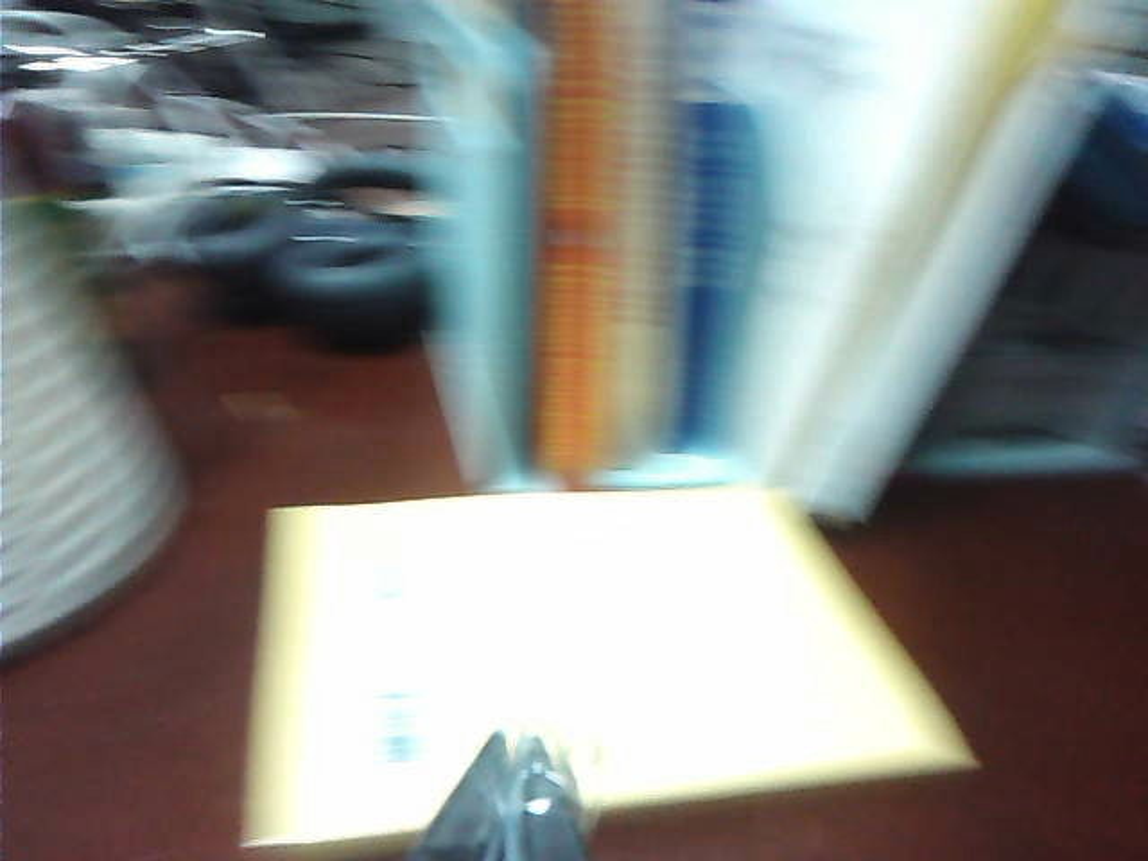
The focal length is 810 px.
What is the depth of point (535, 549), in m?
0.301
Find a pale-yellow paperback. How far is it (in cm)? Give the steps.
Position in the image: (574, 666)
Opposite edges: (253, 680), (894, 639)
Span in the image = √((894 − 253)² + (680 − 639)²) = 642 px
Physical span ≈ 20.9 cm
Distance = focal length × physical span ÷ span in the image = 810 × 20.9 ÷ 642 = 26.4 cm
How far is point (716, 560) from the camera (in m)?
0.306
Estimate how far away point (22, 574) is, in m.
0.254
